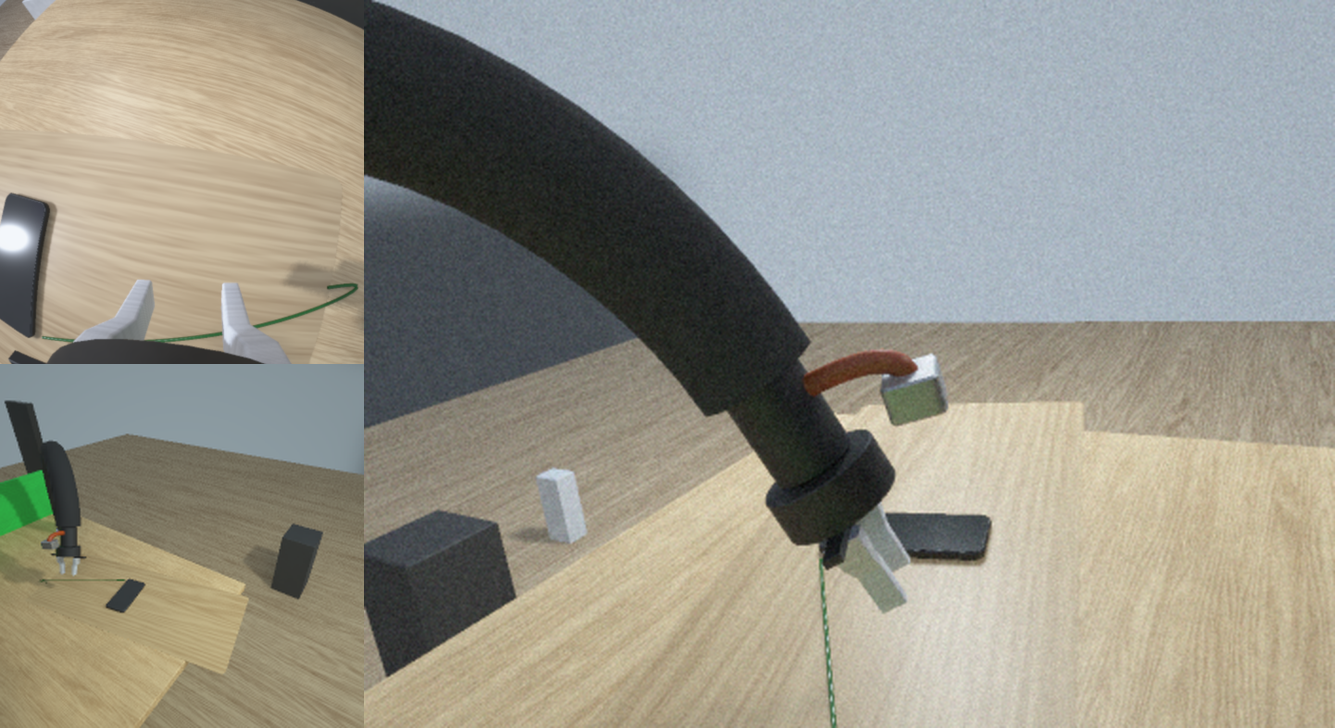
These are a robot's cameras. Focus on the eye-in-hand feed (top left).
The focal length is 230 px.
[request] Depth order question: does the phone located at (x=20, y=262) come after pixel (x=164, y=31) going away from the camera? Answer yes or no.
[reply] No
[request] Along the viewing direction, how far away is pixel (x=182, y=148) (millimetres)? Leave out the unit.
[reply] 204
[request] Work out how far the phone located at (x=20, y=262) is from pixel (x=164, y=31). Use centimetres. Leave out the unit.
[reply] 31.1
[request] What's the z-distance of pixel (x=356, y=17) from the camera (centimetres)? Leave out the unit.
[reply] 23.1
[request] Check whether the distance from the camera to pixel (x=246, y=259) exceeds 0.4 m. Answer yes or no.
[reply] No
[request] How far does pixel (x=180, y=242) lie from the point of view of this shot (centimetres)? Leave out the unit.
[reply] 18.3
